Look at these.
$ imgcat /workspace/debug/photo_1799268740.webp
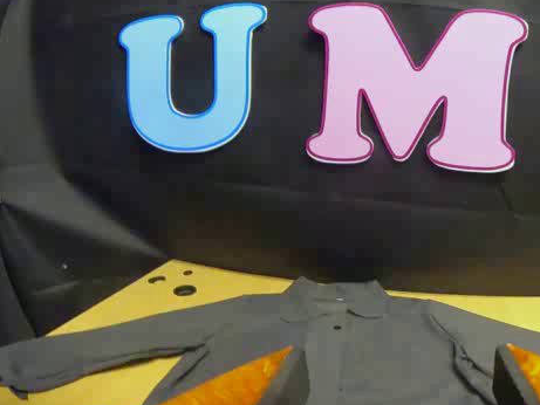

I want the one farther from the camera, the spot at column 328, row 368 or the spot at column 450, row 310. The spot at column 450, row 310.
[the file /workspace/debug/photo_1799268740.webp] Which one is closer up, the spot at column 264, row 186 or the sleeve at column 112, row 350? The sleeve at column 112, row 350 is in front.
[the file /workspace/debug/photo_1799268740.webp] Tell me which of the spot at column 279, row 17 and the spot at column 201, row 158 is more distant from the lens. Probably the spot at column 201, row 158.
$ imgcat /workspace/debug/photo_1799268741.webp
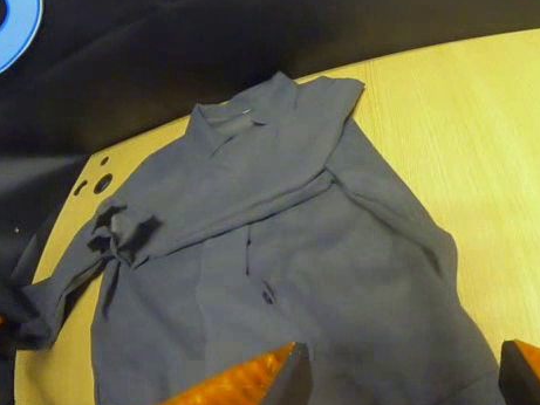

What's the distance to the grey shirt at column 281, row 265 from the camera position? Approximately 365 mm.
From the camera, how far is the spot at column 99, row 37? About 513 mm.
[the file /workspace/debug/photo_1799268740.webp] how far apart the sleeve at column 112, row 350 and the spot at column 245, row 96 My estimate is 566 mm.
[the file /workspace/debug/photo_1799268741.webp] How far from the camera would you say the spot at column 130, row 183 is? Its depth is about 659 mm.
